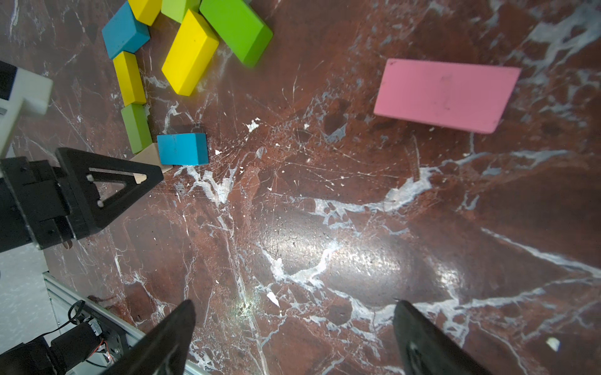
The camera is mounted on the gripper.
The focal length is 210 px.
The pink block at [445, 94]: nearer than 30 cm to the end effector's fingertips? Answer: Yes.
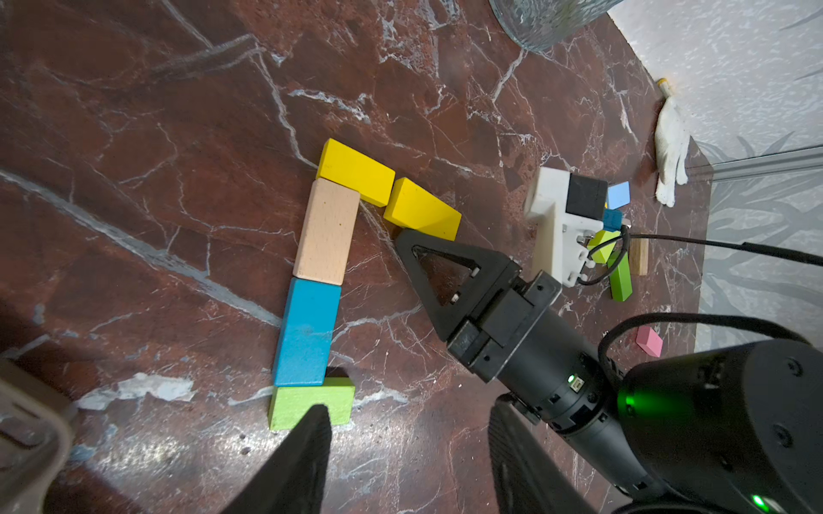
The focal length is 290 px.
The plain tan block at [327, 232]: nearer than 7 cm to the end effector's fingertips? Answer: No.
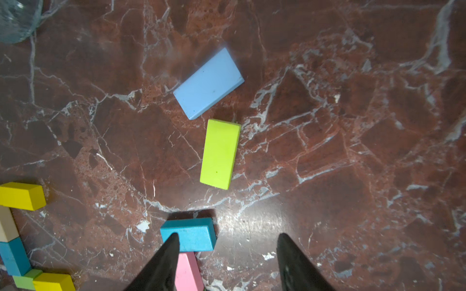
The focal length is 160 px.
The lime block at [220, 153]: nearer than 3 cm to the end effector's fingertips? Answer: No.
